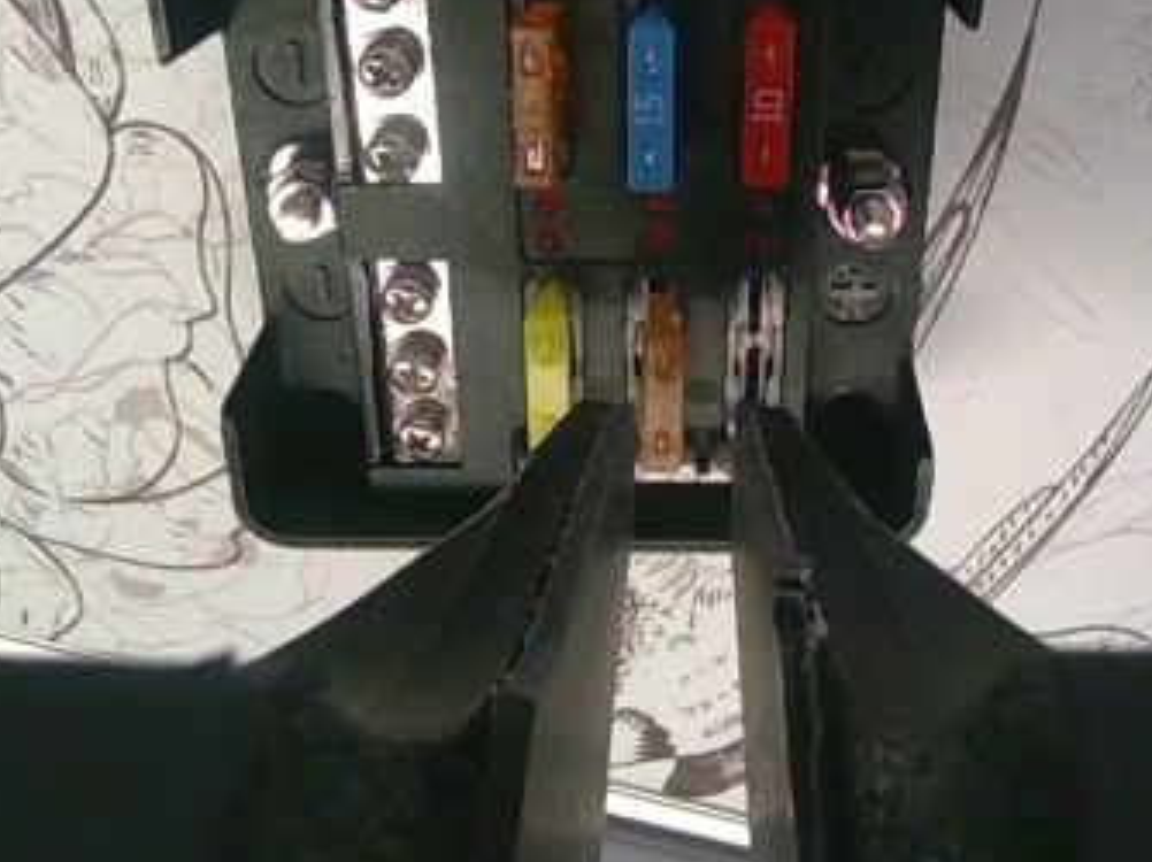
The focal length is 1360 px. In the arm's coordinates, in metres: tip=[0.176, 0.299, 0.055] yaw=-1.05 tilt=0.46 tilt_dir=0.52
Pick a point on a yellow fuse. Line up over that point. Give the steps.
Yellow fuse: at (546, 325)
Going straight down, the gripper lands at: (655, 350)
Error right in the picture ≈ -0.012 m
Error up in the picture ≈ 0.005 m
Picture right, in the arm's axes = (cos(yaw), sin(yaw)) = (cos(-1.05), sin(-1.05)) = (0.498, -0.867)
Picture up, in the arm's axes = (-sin(yaw), cos(yaw)) = (0.867, 0.498)
Move = error right × picture right + error up × picture up = -0.012 × (0.498, -0.867) + 0.005 × (0.867, 0.498) = (-0.002, 0.013) m
Goal = tip + move = (0.176, 0.299) + (-0.002, 0.013) = (0.174, 0.312) m
Distance to move = √((-0.002)² + 0.013²) = 0.013 m
Lined up already (within 0.02 m)? 0.013 < 0.02, so yes
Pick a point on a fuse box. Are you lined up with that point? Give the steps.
Fuse box: at (588, 94)
Going straight down, the gripper lands at: (655, 350)
Error right in the picture ≈ -0.007 m
Error up in the picture ≈ 0.033 m
Picture right, in the arm's axes = (cos(yaw), sin(yaw)) = (cos(-1.05), sin(-1.05)) = (0.498, -0.867)
Picture up, in the arm's axes = (-sin(yaw), cos(yaw)) = (0.867, 0.498)
Move = error right × picture right + error up × picture up = -0.007 × (0.498, -0.867) + 0.033 × (0.867, 0.498) = (0.025, 0.023) m
Goal = tip + move = (0.176, 0.299) + (0.025, 0.023) = (0.201, 0.322) m
Distance to move = √(0.025² + 0.023²) = 0.034 m
Lined up (within 0.02 m)? 0.034 ≥ 0.02, so no
